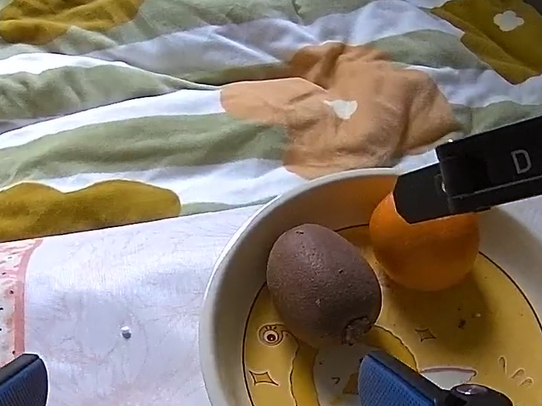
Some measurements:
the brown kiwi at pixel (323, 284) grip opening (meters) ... 0.049
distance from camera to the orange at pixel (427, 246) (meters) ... 0.259
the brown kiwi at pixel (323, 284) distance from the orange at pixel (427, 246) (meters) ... 0.057
